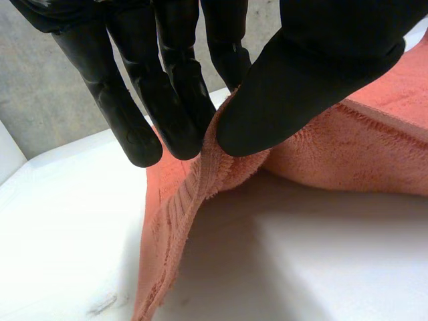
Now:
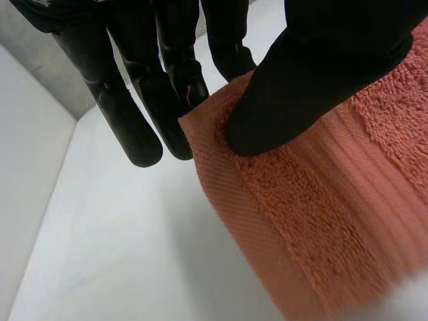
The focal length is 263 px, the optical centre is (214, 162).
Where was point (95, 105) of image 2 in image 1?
[53, 149]
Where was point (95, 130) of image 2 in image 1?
[37, 174]
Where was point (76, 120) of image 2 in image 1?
[26, 159]
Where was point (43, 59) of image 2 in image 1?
[12, 96]
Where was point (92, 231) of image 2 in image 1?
out of view
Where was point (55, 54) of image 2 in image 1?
[25, 93]
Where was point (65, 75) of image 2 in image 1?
[30, 115]
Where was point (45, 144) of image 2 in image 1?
out of view
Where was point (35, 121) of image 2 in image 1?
out of view
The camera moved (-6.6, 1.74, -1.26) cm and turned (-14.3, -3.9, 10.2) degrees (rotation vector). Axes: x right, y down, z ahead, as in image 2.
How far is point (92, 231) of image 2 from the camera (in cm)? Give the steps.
Same point in image 1: out of view, so can't triangulate
Depth by eye ~ 30.4 cm
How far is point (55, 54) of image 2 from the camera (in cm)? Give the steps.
Same point in image 1: (25, 93)
Lens distortion: small
With the camera's turn undone = (25, 93) rotated by (14.3, 3.9, -10.2) degrees = (21, 58)
Shift in x = 21 - 55 = -34 px
Pixels from centre = 21 - 214 = -193 px
Depth = (focal length * move right - pixels from centre * move ahead) / shift = (263 * (-6.6) - (-193) * (-1.26)) / (-34) = (-1735.8 - 243.18) / (-34) = -1978.98 / (-34) = 58.2 cm
